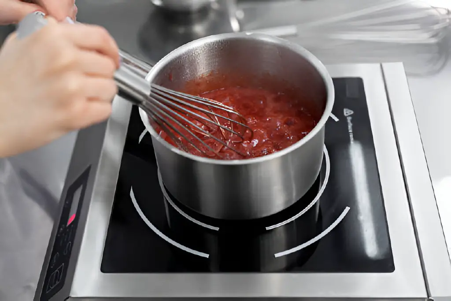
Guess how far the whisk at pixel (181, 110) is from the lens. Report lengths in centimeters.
71.1 centimeters

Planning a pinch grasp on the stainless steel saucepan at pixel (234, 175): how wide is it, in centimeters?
18.3 centimeters

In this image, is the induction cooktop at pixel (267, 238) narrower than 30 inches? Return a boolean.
true

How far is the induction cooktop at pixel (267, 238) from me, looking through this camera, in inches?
29.3 inches

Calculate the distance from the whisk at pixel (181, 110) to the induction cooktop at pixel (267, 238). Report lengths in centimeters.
15.0 centimeters

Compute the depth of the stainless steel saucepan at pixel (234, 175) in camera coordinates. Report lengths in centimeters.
68.3 centimeters

